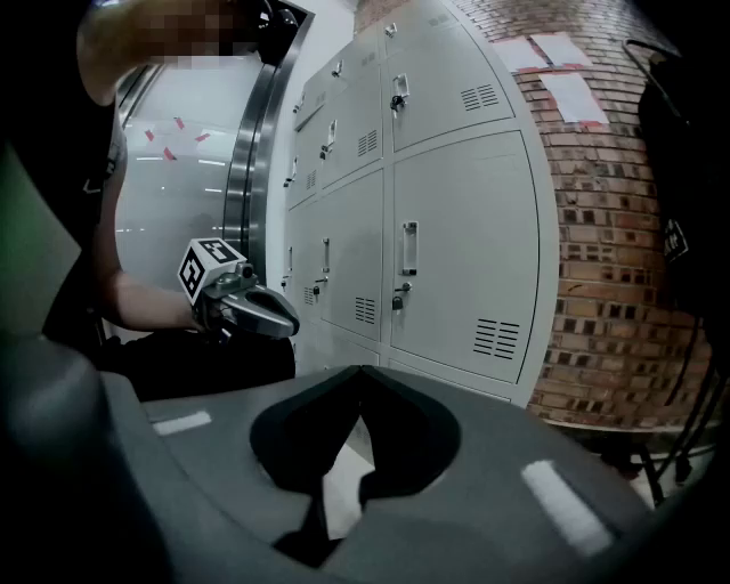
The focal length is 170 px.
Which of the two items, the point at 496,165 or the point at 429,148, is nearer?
the point at 496,165

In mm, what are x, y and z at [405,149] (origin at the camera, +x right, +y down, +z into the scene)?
(91, -315, 321)

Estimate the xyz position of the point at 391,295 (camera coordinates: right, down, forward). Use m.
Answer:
(0.059, 0.014, 0.378)

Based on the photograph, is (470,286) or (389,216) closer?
(470,286)

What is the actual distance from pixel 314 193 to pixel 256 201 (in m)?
0.437

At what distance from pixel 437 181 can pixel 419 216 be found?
0.250 ft

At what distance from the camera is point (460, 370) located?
28.4cm

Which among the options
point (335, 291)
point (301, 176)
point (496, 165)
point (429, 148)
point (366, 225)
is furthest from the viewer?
point (301, 176)

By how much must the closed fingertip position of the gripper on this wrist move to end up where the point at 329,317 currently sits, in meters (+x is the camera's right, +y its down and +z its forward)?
(-0.110, 0.038, 0.440)

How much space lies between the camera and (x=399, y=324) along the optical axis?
0.368 meters

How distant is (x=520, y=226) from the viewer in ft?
0.669

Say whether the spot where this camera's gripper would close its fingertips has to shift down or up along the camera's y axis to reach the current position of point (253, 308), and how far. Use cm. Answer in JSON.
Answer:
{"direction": "up", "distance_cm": 2.9}

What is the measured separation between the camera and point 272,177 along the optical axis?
2.337 feet

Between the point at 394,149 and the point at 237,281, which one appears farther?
the point at 394,149

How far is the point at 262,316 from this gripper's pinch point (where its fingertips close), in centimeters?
14.7

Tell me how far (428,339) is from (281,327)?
268 millimetres

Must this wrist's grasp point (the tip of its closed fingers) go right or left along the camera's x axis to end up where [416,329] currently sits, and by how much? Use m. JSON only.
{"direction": "right", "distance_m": 0.113}

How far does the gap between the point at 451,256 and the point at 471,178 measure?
146 millimetres

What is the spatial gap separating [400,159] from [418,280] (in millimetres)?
277

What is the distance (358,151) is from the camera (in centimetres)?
41.4

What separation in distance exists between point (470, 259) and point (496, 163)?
17.6 cm

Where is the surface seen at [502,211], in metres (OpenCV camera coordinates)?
(0.220, -0.126, 0.219)

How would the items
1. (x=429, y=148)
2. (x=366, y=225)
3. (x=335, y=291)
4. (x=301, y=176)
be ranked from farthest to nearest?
1. (x=301, y=176)
2. (x=335, y=291)
3. (x=366, y=225)
4. (x=429, y=148)

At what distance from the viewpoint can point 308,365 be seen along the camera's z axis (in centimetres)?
68.1

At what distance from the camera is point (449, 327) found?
0.296 metres

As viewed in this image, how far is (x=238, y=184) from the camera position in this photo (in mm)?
794

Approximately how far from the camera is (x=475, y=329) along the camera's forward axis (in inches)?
10.46
